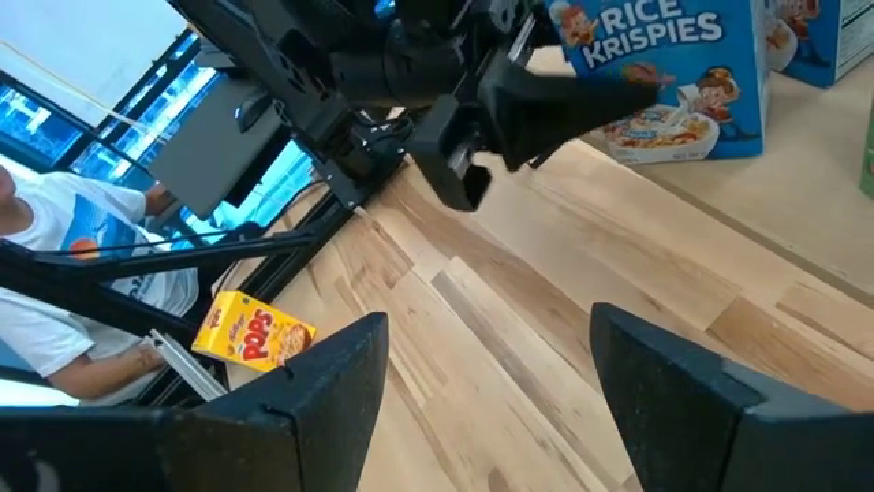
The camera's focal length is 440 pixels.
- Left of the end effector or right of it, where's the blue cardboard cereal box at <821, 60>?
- right
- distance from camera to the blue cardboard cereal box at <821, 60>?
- approx. 36.2 centimetres
